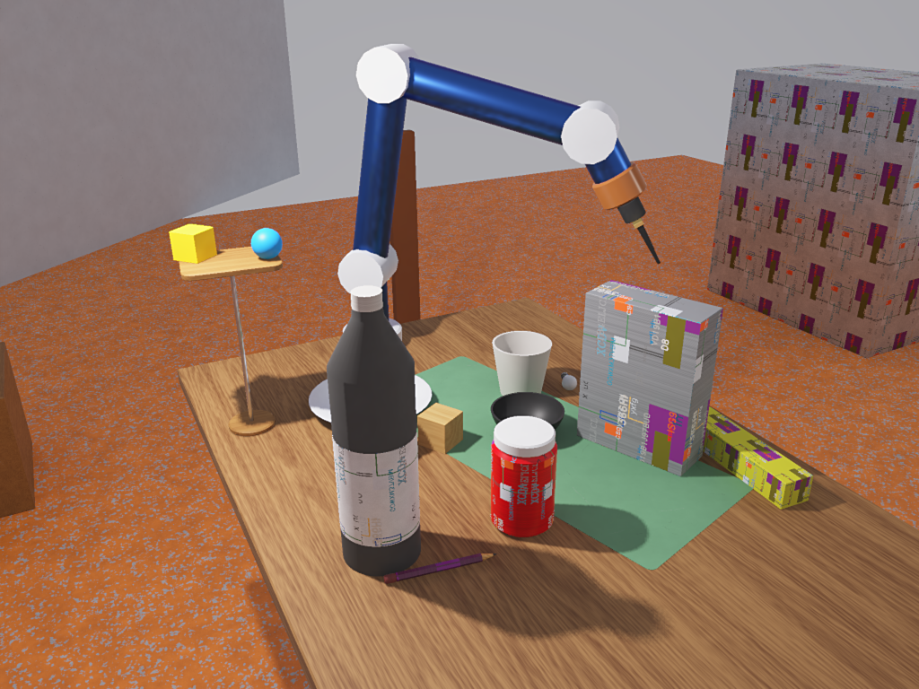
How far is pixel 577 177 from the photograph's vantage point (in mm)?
6196

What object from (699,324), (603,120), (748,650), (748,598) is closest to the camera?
(748,650)

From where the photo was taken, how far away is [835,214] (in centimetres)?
316.0

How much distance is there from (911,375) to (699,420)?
2.49 metres

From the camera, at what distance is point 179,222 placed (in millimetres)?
5098

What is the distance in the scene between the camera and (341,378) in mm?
753

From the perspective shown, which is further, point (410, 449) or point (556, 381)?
point (556, 381)

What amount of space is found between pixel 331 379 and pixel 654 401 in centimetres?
44.0

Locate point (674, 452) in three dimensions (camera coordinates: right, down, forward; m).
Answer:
(0.275, 0.138, 1.001)

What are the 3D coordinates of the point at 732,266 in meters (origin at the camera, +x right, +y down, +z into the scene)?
(1.295, -0.368, 3.710)

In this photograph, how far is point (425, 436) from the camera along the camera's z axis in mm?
1069

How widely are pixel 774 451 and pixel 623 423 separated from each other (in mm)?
191

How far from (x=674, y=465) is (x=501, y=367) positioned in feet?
0.98

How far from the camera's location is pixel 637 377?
3.284ft

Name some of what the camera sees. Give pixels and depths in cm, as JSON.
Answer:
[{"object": "pencil", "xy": [435, 568], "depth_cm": 84.3}]

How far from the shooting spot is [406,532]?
835mm

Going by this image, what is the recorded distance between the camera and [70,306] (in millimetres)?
3759

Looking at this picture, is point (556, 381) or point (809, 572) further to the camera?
point (556, 381)
